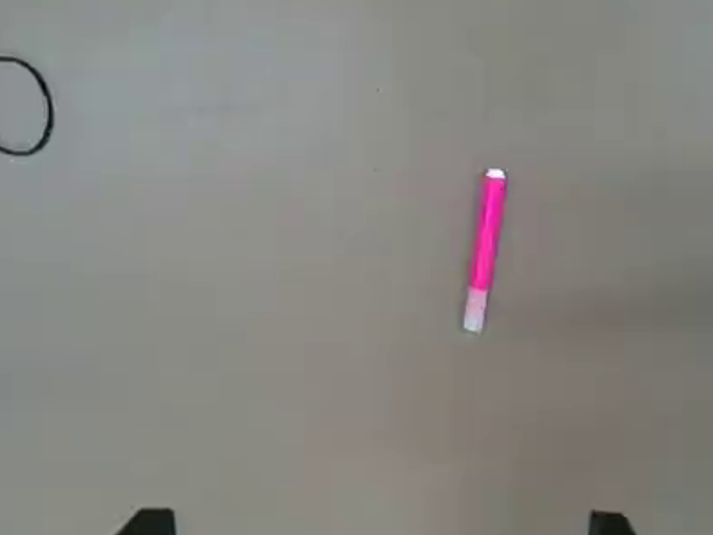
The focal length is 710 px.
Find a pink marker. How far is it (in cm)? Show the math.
Position in the image: (490, 213)
Opposite edges: (474, 332), (497, 169)
Size in the image = sqrt((497 - 474)^2 + (332 - 169)^2) = 165 px
Actual size ≈ 13.2 cm
Distance from the camera = focal length * actual size / size in the image = 710 * 13.2 / 165 = 56.8 cm
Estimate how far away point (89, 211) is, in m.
0.58
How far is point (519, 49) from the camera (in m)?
0.54
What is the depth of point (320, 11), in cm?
53.7
